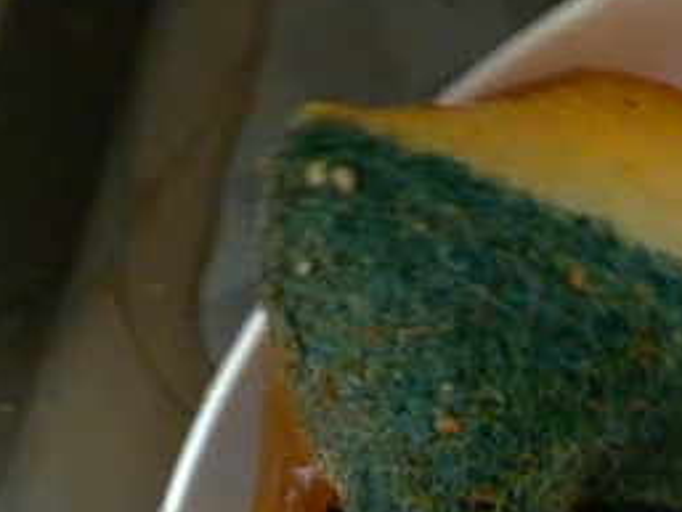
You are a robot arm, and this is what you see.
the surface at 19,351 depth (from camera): 0.119 m
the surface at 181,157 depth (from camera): 0.108 m
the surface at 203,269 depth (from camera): 0.110 m
